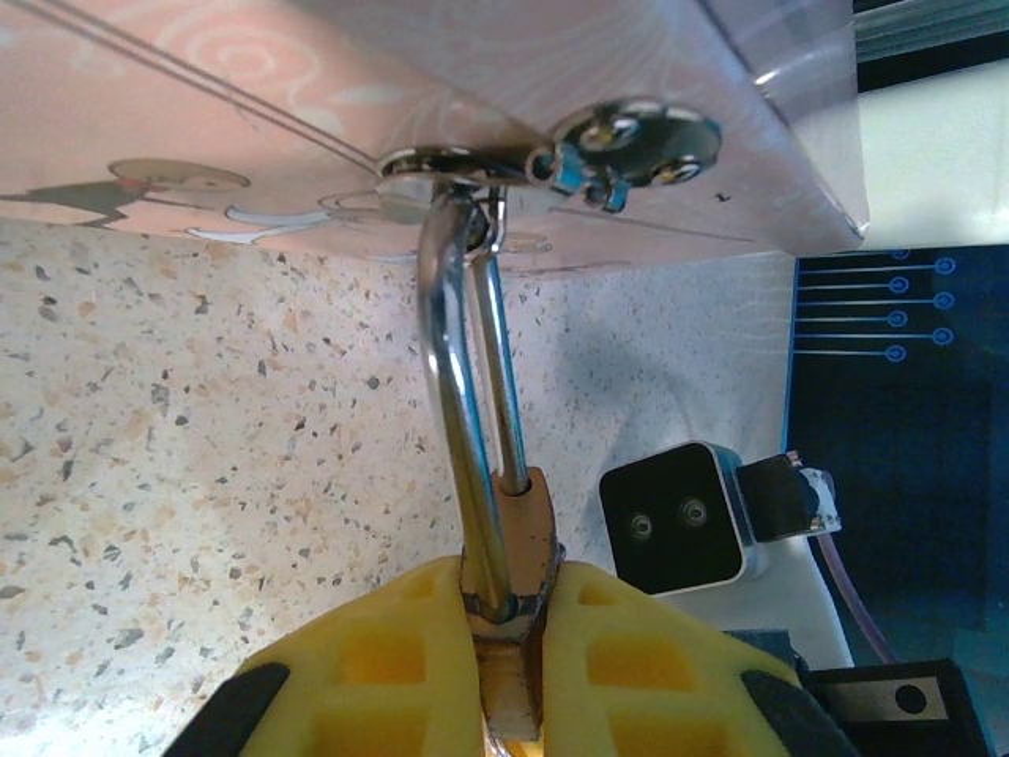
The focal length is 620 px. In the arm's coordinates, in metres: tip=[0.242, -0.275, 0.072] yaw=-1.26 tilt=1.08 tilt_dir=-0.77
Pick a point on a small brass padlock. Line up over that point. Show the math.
Small brass padlock: pixel (530, 518)
Going straight down, the gripper lands at: (263, 538)
Error right in the picture ≈ -0.004 m
Error up in the picture ≈ 0.015 m
Picture right, in the arm's axes = (cos(yaw), sin(yaw)) = (cos(-1.26), sin(-1.26)) = (0.306, -0.952)
Picture up, in the arm's axes = (-sin(yaw), cos(yaw)) = (0.952, 0.306)
Move = error right * picture right + error up * picture up = -0.004 * (0.306, -0.952) + 0.015 * (0.952, 0.306) = (0.013, 0.008) m
Goal = tip + move = (0.242, -0.275) + (0.013, 0.008) = (0.255, -0.267) m
Length of the move = sqrt(0.013^2 + 0.008^2) = 0.015 m
Lined up before the move (within 0.02 m)? 0.015 < 0.02, so yes
